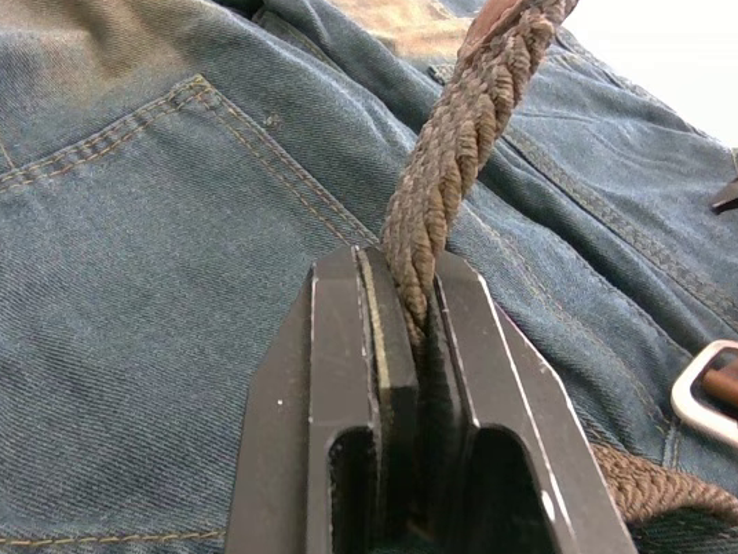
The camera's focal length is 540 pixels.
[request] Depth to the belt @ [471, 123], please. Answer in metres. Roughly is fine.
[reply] The belt @ [471, 123] sits about 0.07 metres away.
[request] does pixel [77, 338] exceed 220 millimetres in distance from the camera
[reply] No.
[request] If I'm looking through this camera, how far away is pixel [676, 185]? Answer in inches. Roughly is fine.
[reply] Maybe 11 inches.
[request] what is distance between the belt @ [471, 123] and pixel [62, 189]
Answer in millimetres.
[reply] It's about 157 millimetres.
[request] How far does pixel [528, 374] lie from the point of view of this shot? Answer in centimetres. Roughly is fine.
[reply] Pixel [528, 374] sits about 6 centimetres away.
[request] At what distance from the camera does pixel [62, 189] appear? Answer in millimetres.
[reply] About 177 millimetres from the camera.
